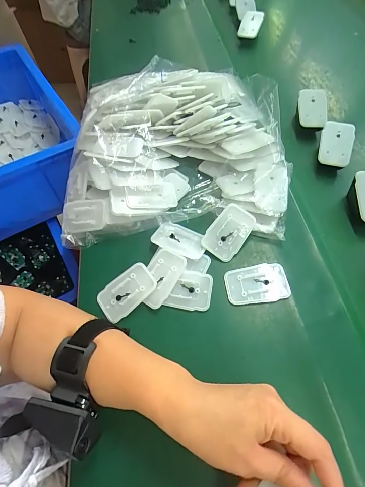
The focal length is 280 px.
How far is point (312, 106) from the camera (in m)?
0.422
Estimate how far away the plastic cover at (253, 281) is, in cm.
32.4
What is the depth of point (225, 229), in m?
0.346
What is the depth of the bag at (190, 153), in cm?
40.0
